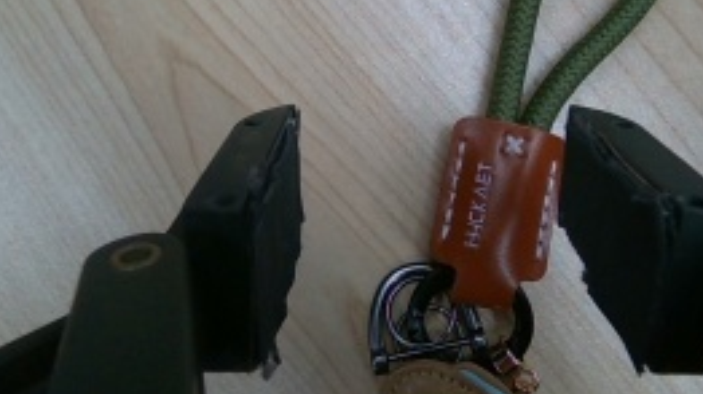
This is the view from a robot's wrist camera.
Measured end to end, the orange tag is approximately 0.04 m.
